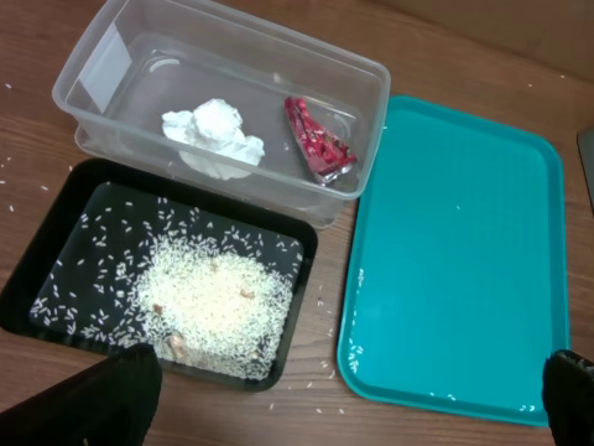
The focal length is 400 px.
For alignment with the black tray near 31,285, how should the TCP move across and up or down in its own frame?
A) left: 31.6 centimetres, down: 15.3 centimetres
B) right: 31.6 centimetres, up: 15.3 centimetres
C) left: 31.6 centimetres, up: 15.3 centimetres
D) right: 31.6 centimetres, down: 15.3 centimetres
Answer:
A
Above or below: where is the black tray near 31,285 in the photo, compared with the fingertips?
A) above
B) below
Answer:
A
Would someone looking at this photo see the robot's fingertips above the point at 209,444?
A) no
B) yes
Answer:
B
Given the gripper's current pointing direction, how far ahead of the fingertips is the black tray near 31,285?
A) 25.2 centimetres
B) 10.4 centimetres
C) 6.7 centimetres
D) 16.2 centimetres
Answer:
A
